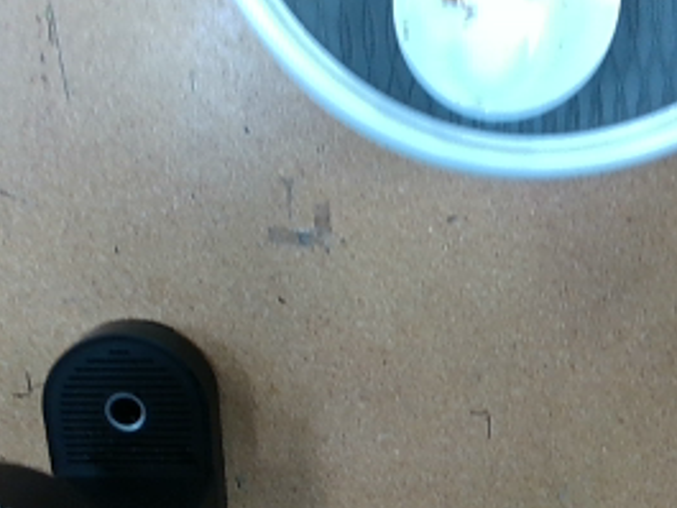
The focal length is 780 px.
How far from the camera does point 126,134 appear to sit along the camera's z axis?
53.9 cm

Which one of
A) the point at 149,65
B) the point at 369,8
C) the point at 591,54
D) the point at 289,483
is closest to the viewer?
the point at 591,54

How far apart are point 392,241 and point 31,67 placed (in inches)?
10.42

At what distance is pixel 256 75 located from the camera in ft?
1.707

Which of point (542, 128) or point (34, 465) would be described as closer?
point (542, 128)

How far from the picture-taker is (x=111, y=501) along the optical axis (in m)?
0.542

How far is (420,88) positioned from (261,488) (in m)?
0.374

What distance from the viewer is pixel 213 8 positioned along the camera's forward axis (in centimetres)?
51.2

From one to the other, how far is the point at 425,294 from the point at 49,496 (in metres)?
0.277

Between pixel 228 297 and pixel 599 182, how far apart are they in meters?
0.269

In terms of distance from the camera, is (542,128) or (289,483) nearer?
(542,128)

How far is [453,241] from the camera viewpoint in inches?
21.13

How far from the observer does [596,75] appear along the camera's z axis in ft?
1.089

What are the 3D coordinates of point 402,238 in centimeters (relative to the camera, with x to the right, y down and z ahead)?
(4.4, -1.1, 54.0)

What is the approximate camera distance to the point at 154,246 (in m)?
0.557

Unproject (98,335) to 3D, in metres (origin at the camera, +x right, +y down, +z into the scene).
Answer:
(-0.165, 0.056, 0.548)

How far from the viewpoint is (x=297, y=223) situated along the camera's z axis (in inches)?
21.40

